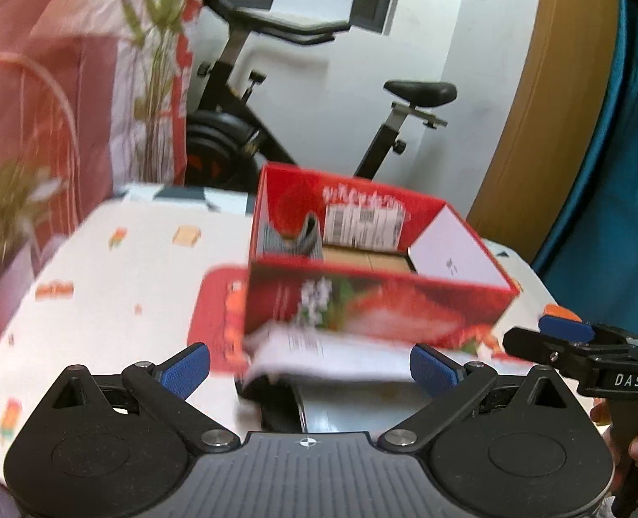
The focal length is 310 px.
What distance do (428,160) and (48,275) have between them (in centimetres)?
126.3

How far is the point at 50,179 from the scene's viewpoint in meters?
0.296

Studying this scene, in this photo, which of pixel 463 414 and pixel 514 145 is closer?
pixel 463 414

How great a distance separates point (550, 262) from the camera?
2.745 ft

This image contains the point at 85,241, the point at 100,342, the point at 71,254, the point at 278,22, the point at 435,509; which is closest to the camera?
the point at 435,509

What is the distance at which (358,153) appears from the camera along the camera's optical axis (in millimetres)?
1248

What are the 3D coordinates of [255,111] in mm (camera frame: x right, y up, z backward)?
(-248, 590, -1126)

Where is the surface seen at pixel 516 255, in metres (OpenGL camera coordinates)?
(0.526, 0.016, -0.709)

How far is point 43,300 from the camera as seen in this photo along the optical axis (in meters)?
0.274

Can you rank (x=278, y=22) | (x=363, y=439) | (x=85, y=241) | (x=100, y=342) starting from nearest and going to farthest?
(x=363, y=439) → (x=100, y=342) → (x=85, y=241) → (x=278, y=22)

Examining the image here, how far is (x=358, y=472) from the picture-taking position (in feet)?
0.153

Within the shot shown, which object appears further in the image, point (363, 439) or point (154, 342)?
point (154, 342)

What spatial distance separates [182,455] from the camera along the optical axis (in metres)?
0.047

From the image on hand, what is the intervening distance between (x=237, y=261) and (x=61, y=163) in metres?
0.309

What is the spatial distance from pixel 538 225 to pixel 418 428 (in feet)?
3.340

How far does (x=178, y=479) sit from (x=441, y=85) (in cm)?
104.2

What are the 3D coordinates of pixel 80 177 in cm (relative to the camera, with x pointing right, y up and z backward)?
(-37.8, 13.6, -37.8)

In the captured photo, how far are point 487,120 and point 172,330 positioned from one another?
0.975 meters

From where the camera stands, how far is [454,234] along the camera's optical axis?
438 millimetres

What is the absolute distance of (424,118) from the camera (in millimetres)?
928

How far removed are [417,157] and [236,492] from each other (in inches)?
55.06

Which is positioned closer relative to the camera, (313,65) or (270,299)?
(270,299)

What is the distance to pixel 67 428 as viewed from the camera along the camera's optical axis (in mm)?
45
